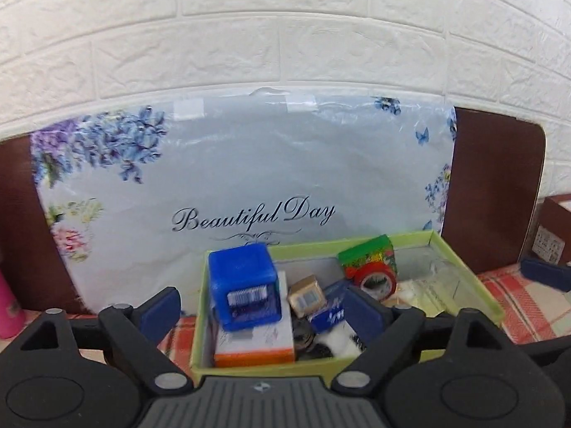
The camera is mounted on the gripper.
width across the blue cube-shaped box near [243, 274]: 0.054 meters
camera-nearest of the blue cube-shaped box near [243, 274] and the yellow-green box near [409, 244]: the blue cube-shaped box
